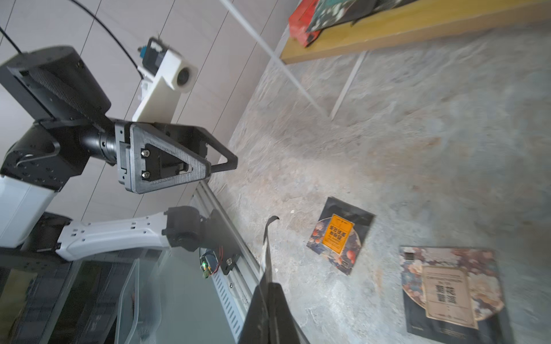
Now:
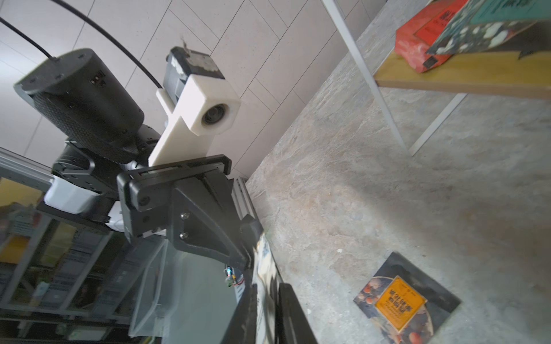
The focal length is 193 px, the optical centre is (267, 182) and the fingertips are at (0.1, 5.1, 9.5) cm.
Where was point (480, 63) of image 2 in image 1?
[334, 33]
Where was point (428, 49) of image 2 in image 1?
[307, 29]
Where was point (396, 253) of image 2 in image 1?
[330, 197]
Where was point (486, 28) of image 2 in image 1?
[333, 8]
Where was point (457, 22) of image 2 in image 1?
[319, 7]
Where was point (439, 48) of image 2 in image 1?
[313, 27]
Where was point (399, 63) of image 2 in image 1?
[294, 43]
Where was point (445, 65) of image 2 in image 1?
[318, 39]
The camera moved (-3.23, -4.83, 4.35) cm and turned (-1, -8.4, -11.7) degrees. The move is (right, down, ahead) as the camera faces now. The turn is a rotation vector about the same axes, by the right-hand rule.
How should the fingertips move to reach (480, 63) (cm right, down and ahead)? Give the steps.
Same point in image 1: (334, 33)
Lens distortion: small
Corrected for the turn = (334, 33) rotated by (1, 8.4, 11.7) degrees = (402, 37)
Parallax in x = 402 - 480 = -78 px
Pixels from centre = 402 - 267 = 135 px
Depth = (focal length · move right - pixels from centre · move ahead) / parallax = (193 · (-3.23) - 135 · 4.35) / (-78) = (-623.39 - 587.25) / (-78) = -1210.64 / (-78) = 15.5 cm
Right of the camera ≈ 17.2 cm
Down from the camera ≈ -9.0 cm
Offset = (right, down, depth) - fingertips = (17.2, -9.0, 15.5) - (0.1, 5.1, 9.5) = (17.1, -14.1, 6.0) cm
Would closing now pinch that exact spot? no
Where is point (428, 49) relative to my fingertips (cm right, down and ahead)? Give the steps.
Same point in image 1: (307, 29)
Lens distortion: small
Corrected for the turn = (307, 29) rotated by (1, 8.4, 11.7) degrees = (372, 30)
Parallax in x = 372 - 428 = -56 px
Pixels from centre = 372 - 267 = 105 px
Depth = (focal length · move right - pixels from centre · move ahead) / parallax = (193 · (-3.23) - 105 · 4.35) / (-56) = (-623.39 - 456.75) / (-56) = -1080.14 / (-56) = 19.3 cm
Right of the camera ≈ 16.1 cm
Down from the camera ≈ -12.5 cm
Offset = (right, down, depth) - fingertips = (16.1, -12.5, 19.3) - (0.1, 5.1, 9.5) = (16.0, -17.6, 9.8) cm
Would closing now pinch that exact spot? no
